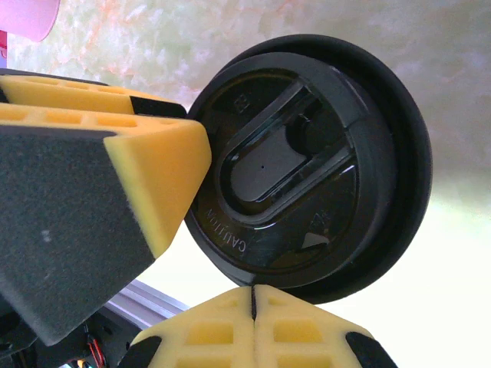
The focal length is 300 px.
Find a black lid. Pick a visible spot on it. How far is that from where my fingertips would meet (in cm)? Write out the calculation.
Where the fingertips would meet: at (253, 301), depth ≈ 9.3 cm
Black lid: at (304, 192), depth ≈ 8.2 cm
Forward = object depth - fingertip depth = 8.2 - 9.3 = -1.1 cm
Right of the fingertips ≈ 1.4 cm
Down from the fingertips ≈ -3.4 cm
Total distance = √(forward² + right² + down²) = √((-1.1)² + 1.4² + (-3.4)²) = 3.8 cm
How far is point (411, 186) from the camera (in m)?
0.081
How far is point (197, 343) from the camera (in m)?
0.070
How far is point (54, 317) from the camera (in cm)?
7.1
